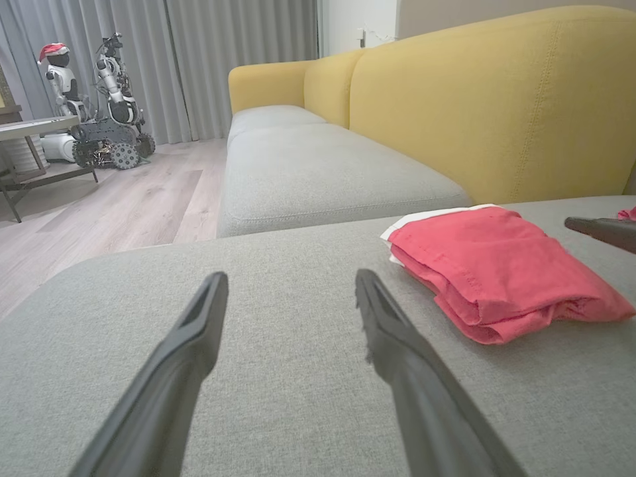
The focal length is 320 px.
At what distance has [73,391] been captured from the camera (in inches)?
9.28

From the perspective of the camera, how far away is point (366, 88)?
1.404 m

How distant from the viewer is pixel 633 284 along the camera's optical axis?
0.333 m

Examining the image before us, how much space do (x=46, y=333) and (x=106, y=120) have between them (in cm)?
286.7

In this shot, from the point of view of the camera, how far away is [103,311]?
0.328 metres

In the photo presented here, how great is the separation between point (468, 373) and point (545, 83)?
616 mm

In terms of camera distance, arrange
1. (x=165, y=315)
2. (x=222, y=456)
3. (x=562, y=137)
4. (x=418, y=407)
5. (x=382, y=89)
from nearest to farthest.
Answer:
(x=418, y=407), (x=222, y=456), (x=165, y=315), (x=562, y=137), (x=382, y=89)

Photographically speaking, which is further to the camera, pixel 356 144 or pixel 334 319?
pixel 356 144

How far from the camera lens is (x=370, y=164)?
2.751 feet

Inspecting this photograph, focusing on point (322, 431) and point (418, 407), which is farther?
point (322, 431)

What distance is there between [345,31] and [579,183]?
92.26 inches

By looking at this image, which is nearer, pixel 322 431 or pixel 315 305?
pixel 322 431

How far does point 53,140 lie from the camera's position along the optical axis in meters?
2.736

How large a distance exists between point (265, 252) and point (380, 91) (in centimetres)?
105.3

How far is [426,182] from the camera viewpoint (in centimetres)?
76.5

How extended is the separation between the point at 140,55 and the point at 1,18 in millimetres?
1279

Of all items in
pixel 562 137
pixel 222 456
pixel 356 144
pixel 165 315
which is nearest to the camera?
pixel 222 456

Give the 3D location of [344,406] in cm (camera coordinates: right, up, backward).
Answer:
(1.8, -11.8, -22.4)

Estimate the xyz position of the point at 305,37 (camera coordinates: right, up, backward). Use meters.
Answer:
(-0.138, 2.060, -3.369)

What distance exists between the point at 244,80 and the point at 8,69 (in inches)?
91.47

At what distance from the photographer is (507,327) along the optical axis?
24.1 cm

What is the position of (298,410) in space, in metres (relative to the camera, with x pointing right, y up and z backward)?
(-0.014, -0.121, -0.221)

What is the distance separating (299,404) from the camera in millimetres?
225
